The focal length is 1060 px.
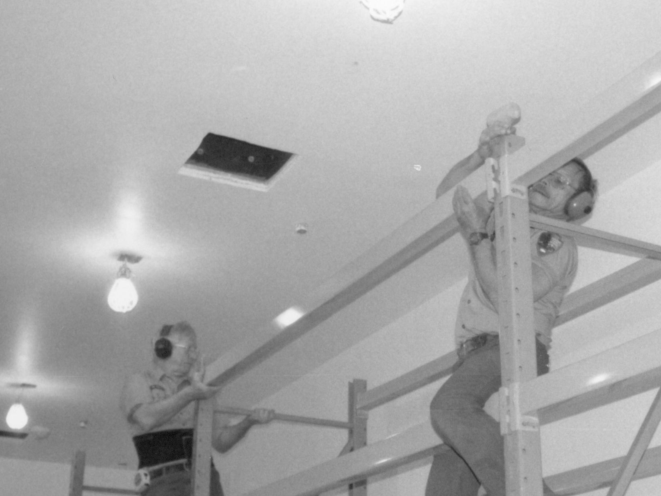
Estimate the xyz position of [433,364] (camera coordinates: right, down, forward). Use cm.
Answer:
(44, 50, 453)

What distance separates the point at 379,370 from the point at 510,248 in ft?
11.8

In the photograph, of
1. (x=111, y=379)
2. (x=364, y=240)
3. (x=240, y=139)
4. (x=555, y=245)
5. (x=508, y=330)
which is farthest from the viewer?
(x=111, y=379)

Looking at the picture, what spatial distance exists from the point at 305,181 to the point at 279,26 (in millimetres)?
1108

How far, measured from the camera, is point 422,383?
4736mm

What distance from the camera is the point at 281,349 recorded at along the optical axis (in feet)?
21.1

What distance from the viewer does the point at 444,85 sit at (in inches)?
150

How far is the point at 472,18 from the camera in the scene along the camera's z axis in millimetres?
3425

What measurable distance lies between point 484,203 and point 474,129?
1.58 m

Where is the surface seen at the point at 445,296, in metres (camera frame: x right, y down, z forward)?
(0.59, 0.25, 5.43)

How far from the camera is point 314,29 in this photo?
349 cm

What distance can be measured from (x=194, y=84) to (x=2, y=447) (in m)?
6.79

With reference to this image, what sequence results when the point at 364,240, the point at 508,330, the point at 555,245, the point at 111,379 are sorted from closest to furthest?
the point at 508,330 → the point at 555,245 → the point at 364,240 → the point at 111,379

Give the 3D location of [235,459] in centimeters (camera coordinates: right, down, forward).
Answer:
(-68, 152, 756)

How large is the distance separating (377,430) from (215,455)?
7.32 ft

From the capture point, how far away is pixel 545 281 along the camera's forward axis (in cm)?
285

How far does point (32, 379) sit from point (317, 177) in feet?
12.8

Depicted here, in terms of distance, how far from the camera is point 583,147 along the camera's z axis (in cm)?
230

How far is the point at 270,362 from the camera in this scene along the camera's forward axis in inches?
260

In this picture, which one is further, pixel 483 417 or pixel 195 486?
pixel 195 486

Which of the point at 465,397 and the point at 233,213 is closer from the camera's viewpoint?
the point at 465,397

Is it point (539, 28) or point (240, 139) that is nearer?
point (539, 28)

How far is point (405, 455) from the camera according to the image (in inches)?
107
